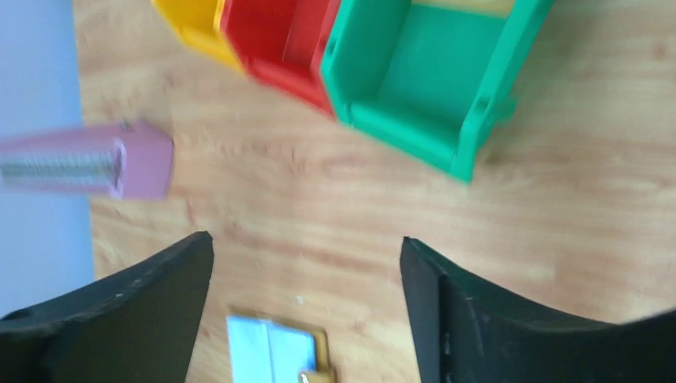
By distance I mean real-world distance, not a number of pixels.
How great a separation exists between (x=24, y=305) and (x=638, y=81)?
92.1cm

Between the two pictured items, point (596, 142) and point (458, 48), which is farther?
point (458, 48)

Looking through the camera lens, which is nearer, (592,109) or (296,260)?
(592,109)

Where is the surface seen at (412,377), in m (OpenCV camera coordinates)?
(0.068, 0.171, 0.359)

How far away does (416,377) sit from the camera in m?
0.357

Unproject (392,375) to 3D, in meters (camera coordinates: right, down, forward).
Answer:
(0.051, 0.174, 0.371)

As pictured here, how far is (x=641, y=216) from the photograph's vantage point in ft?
0.832

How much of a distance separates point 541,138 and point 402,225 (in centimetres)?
12.8

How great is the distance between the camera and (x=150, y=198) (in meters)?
0.545

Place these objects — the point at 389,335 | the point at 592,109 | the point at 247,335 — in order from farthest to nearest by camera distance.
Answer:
the point at 247,335
the point at 389,335
the point at 592,109

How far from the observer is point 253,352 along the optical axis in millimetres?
467

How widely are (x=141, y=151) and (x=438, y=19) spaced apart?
0.395 m

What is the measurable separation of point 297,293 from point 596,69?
333 mm

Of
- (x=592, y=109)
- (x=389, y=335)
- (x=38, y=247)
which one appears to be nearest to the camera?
(x=592, y=109)

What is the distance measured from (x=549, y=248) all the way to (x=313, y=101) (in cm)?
21.4

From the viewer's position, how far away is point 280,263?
1.440ft

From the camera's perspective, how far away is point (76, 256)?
0.748 meters

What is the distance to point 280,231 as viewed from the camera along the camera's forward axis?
433 mm

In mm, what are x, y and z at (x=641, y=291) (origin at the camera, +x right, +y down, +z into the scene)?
(195, 64, 257)

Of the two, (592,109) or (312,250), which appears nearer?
(592,109)

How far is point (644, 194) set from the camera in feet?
0.826

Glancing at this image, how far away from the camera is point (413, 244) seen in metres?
0.133

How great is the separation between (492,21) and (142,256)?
0.585m
